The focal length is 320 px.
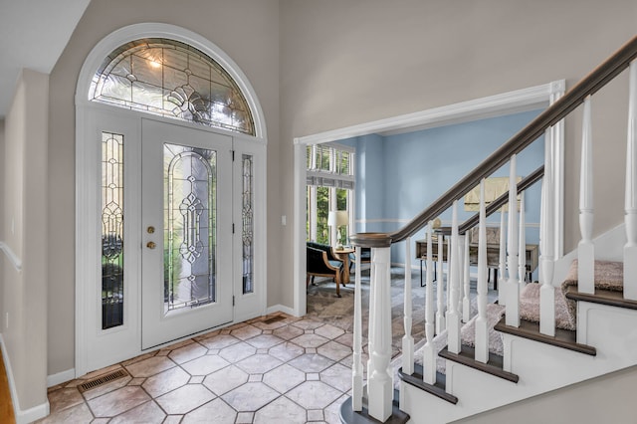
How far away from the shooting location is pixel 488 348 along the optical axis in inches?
58.9

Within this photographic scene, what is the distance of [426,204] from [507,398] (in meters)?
5.49

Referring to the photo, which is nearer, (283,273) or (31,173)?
(31,173)

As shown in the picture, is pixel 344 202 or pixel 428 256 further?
pixel 344 202

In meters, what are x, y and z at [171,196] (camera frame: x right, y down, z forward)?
(-1.41, -0.15, 3.09)

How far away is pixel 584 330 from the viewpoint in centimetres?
122

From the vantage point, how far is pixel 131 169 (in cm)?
280

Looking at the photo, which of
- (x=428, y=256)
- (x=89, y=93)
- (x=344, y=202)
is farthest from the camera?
(x=344, y=202)

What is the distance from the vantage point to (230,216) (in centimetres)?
352

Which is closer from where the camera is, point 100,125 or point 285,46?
point 100,125

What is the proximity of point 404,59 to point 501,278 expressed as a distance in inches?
82.2

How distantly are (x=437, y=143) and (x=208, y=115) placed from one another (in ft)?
15.7

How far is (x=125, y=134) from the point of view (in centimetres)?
277

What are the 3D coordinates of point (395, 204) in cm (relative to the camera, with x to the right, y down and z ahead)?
(172, -17, 719)

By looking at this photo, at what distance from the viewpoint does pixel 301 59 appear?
3.84 metres

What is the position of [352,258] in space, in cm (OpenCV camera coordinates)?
(62, 83, 579)

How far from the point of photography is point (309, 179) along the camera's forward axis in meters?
6.03

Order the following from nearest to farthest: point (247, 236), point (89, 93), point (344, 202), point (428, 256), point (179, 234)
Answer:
point (428, 256) → point (89, 93) → point (179, 234) → point (247, 236) → point (344, 202)

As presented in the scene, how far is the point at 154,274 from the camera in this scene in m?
2.96

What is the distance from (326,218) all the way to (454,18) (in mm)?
4333

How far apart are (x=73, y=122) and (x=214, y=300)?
2.04m

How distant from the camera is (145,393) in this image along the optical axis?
7.45 feet

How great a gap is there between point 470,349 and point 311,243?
12.0ft
